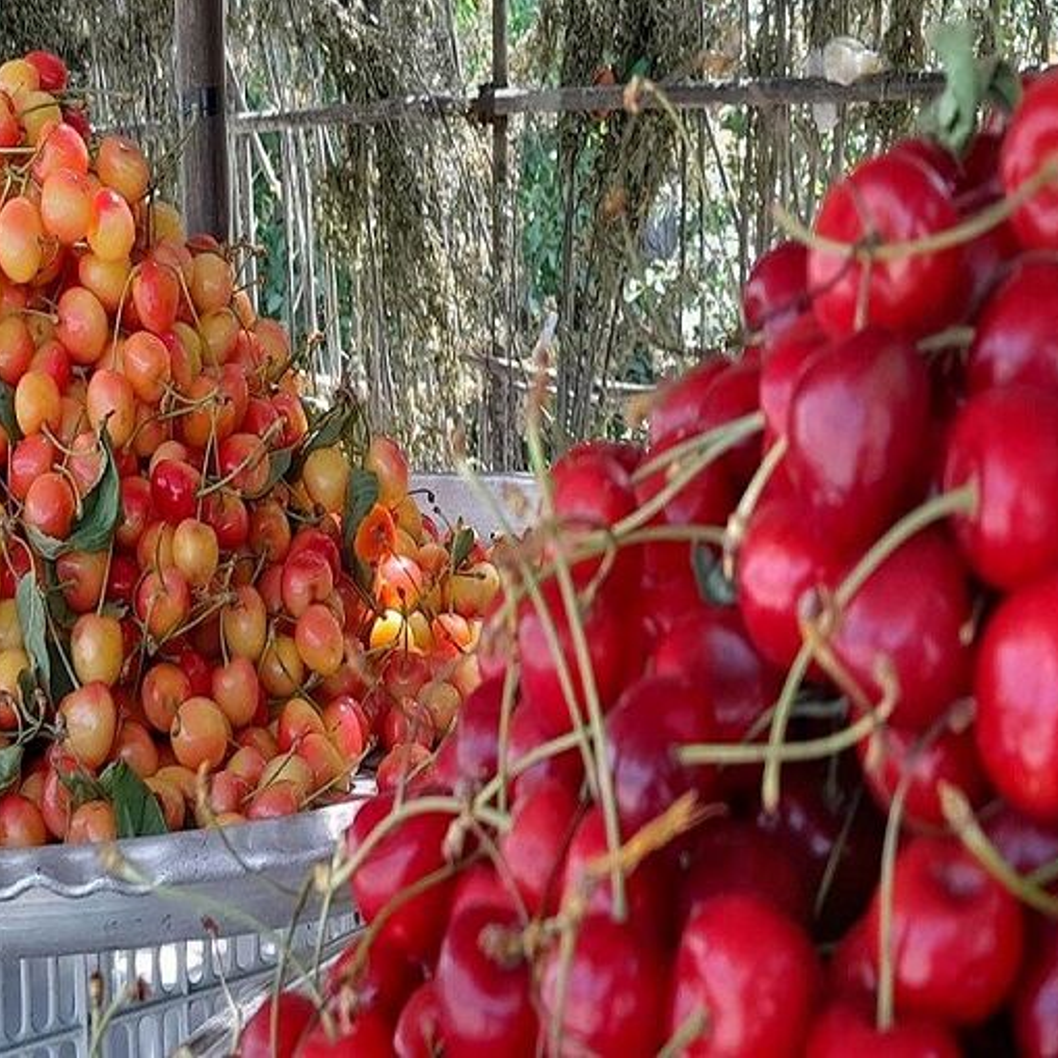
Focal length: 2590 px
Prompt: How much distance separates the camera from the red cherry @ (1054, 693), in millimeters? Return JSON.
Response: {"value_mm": 248}

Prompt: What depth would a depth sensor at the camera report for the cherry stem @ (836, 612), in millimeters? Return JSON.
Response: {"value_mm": 251}

